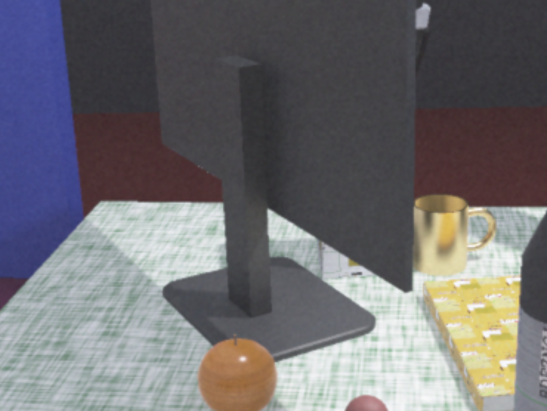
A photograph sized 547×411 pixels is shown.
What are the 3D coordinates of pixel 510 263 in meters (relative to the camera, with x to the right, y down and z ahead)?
(0.286, 0.070, 1.137)

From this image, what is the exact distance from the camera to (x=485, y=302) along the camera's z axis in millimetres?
1001

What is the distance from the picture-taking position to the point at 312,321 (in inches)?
39.18

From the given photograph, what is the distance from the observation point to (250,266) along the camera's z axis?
98.9 centimetres

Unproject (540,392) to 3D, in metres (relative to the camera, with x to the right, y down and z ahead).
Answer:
(0.195, 0.137, 0.693)

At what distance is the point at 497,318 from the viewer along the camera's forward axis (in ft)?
3.17

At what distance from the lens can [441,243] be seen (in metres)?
1.10

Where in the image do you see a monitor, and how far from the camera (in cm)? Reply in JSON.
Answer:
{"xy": [289, 85], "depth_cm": 88.7}

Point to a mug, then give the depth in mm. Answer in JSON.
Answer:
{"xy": [445, 234], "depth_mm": 1095}

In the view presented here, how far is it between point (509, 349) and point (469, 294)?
4.83 inches

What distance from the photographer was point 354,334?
974 millimetres

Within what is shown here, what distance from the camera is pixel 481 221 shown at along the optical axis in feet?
4.17

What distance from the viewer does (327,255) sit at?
1.11 meters
